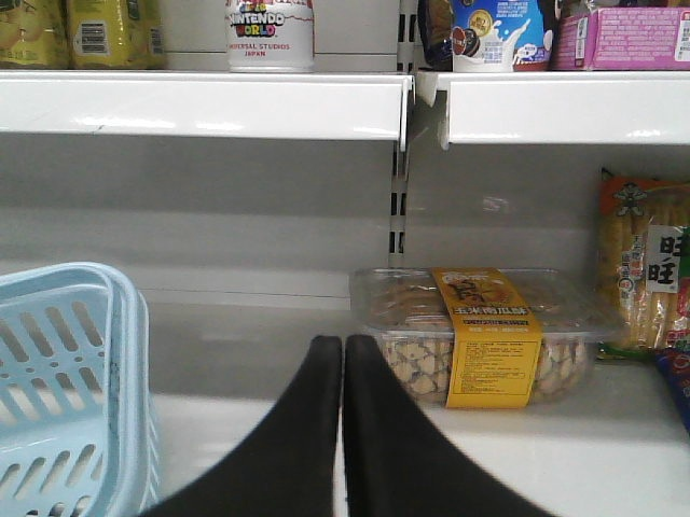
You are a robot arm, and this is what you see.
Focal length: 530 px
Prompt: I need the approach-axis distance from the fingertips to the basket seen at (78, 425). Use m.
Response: about 0.278 m

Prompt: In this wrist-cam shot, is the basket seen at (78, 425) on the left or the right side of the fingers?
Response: left

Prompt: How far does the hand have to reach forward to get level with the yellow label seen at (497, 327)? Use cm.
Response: about 28.9 cm

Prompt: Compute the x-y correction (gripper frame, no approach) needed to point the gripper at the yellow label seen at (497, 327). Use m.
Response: right: 0.130 m and down: 0.158 m

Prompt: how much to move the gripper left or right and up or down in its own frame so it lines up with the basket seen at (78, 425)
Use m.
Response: left: 0.228 m and down: 0.246 m

